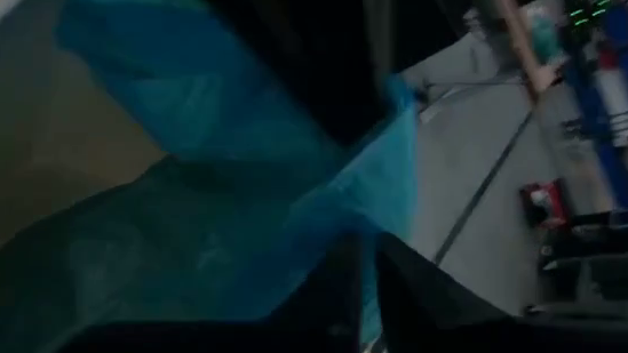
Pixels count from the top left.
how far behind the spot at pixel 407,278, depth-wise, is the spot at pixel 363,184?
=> About 3.1 cm.
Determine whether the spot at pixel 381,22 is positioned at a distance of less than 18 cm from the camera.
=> Yes.
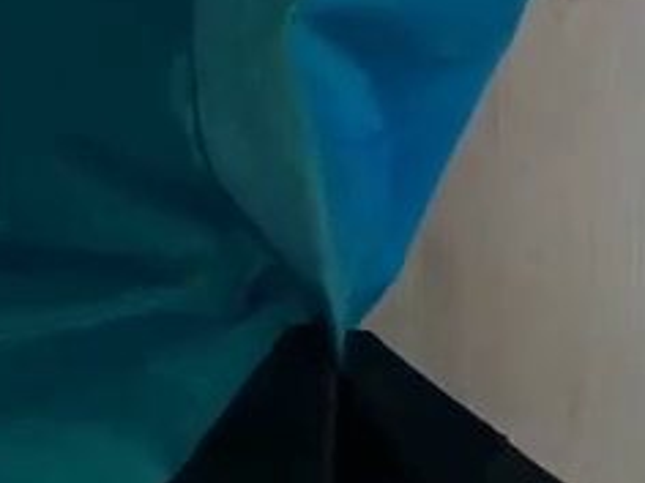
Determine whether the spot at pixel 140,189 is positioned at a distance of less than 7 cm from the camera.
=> No.
